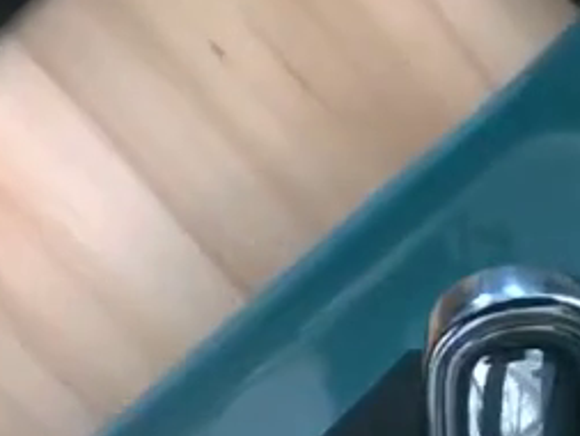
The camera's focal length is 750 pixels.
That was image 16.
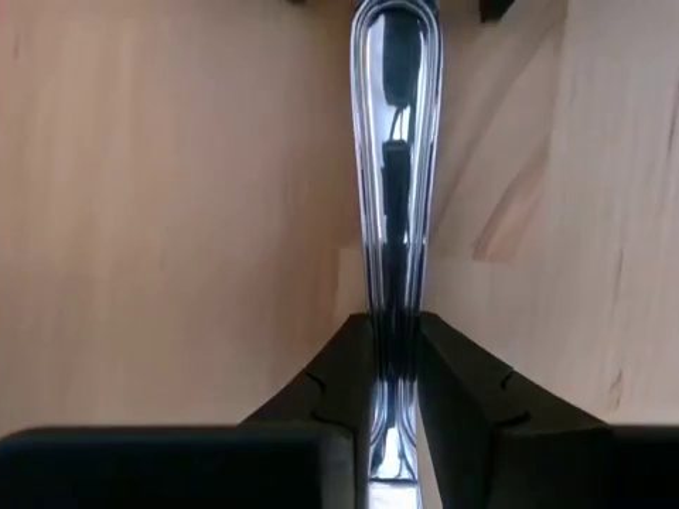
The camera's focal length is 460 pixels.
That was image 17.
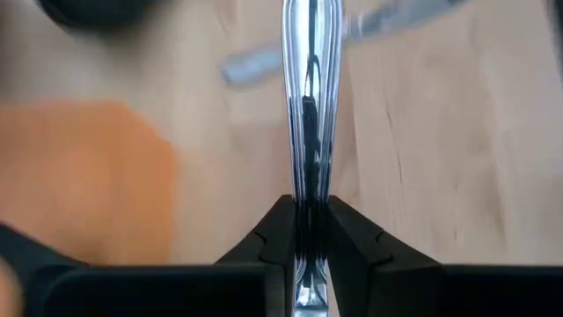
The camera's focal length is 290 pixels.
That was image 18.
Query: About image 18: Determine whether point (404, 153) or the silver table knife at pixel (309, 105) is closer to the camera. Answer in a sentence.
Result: Between point (404, 153) and the silver table knife at pixel (309, 105), the lens is nearest to the silver table knife at pixel (309, 105).
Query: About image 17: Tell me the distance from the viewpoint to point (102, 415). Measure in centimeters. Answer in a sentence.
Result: Point (102, 415) is at a depth of 9.6 cm.
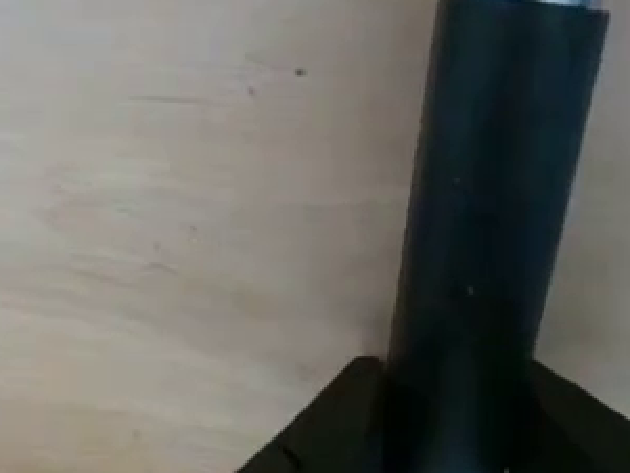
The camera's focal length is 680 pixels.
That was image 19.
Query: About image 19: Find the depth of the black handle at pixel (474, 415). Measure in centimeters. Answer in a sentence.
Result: Along the camera's viewing axis, the black handle at pixel (474, 415) is 8.4 cm out.
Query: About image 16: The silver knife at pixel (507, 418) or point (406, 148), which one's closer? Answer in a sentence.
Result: Of the two, point (406, 148) and the silver knife at pixel (507, 418), the one nearest the camera is the silver knife at pixel (507, 418).
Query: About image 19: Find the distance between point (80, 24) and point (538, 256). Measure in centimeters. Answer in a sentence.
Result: In the real scene, point (80, 24) and point (538, 256) are separated by 6.9 cm, point to point.
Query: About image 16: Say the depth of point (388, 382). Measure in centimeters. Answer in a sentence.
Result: Point (388, 382) lies at roughly 8.8 cm from the camera.
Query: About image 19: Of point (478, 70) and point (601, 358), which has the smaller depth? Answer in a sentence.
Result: Of point (601, 358) and point (478, 70), the one nearer the lens is point (478, 70).
